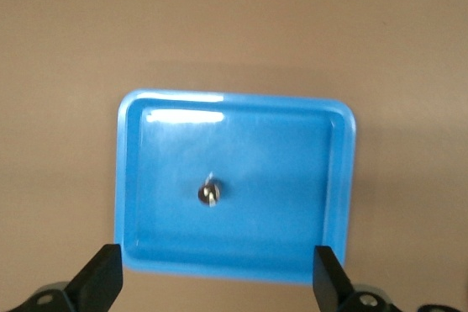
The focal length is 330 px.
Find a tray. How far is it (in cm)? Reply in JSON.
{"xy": [235, 97], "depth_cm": 44.8}
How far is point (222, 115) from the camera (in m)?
0.481
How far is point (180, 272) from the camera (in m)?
0.471
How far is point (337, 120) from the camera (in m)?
0.461
